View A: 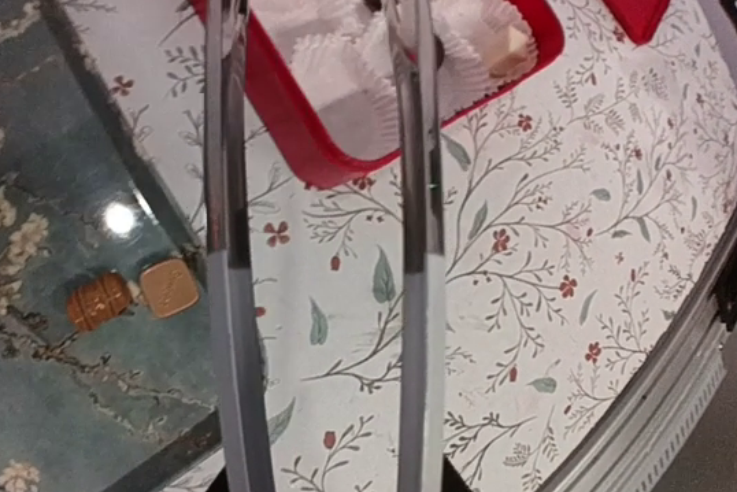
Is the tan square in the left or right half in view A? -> left
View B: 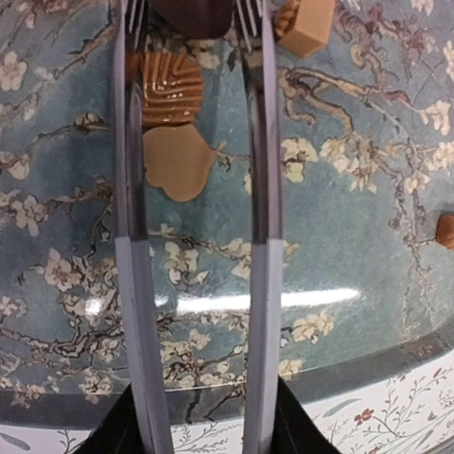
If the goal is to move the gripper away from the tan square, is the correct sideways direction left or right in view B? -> left
